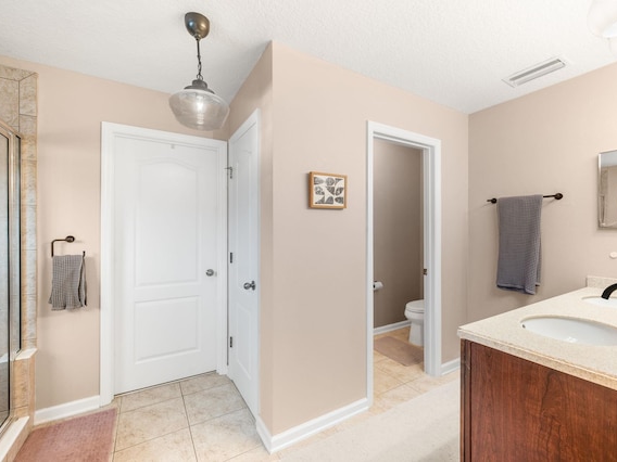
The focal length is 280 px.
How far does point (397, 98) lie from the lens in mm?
2242

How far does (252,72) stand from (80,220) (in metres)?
1.64

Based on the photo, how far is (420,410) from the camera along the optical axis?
2002 mm

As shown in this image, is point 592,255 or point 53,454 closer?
point 53,454

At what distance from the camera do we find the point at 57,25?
63.6 inches

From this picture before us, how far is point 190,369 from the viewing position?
2.52 m

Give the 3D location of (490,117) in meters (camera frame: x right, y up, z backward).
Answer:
(1.68, 1.05, -2.55)

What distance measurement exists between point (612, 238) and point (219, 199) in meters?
3.02

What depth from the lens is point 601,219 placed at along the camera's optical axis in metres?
1.93

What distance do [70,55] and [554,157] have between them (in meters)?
3.55

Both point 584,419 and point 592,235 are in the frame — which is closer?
point 584,419

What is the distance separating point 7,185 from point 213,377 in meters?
2.03

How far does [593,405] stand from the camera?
2.58 feet

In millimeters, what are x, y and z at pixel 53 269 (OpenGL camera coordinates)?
(-1732, -263, -1979)

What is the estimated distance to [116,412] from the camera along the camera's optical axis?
206 centimetres

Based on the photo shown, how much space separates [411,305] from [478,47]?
7.97ft

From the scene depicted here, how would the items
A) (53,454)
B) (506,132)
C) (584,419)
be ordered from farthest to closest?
(506,132), (53,454), (584,419)

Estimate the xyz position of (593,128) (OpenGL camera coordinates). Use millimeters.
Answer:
(2051, 737, -1960)

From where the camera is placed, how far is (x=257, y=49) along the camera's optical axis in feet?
5.84

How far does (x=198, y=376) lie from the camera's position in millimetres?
2529

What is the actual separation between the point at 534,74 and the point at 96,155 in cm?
329

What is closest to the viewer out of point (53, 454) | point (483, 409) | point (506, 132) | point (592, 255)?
point (483, 409)

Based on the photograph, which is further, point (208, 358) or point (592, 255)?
point (208, 358)
